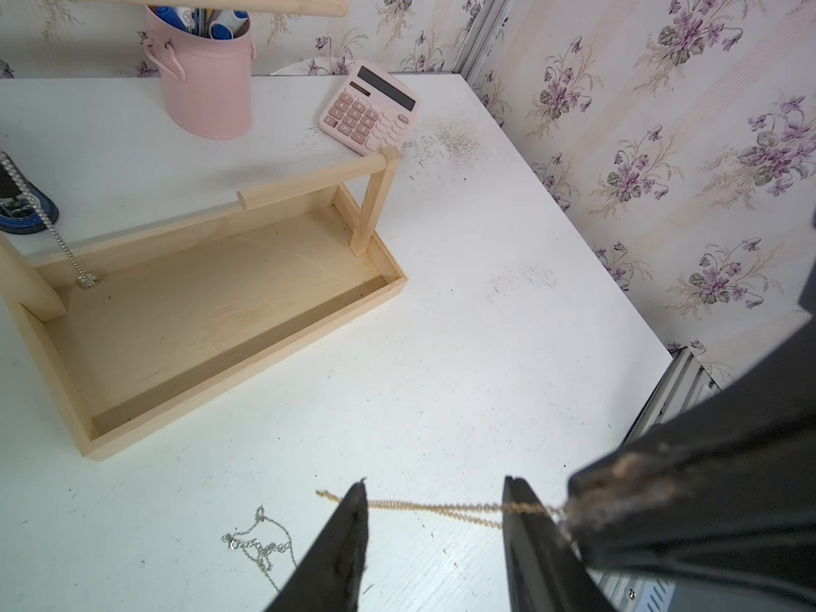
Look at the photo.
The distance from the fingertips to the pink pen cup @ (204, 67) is forty-five centimetres.
